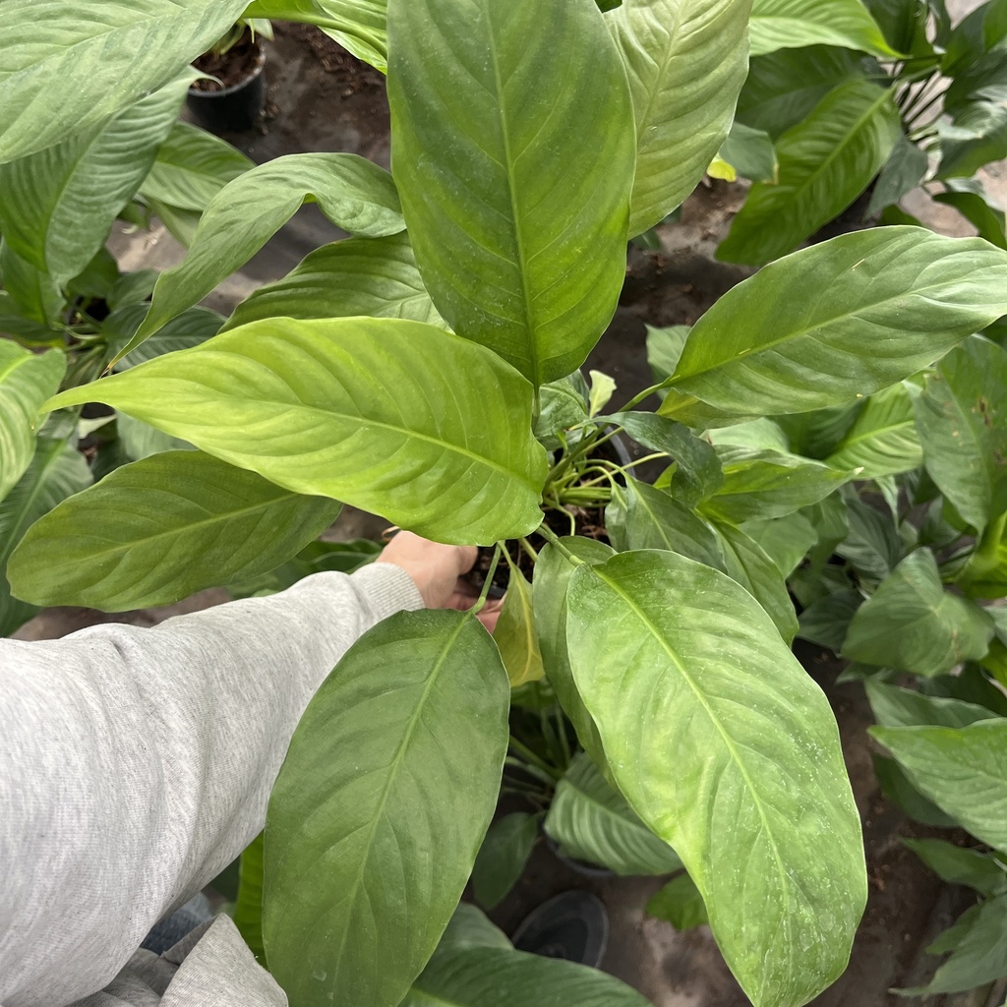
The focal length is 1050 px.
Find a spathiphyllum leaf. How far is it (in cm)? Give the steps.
Position in the image: (353, 419)
Opposite edges: (64, 394), (543, 459)
Size in pixels = sqrt((543 - 64)^2 + (459 - 394)^2) = 483 px
Actual size ≈ 32.7 cm
Distance = focal length * actual size / size in pixels = 1050 * 32.7 / 483 = 71.1 cm
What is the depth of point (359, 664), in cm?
78.7
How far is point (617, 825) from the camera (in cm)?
106.9
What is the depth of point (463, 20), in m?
0.720
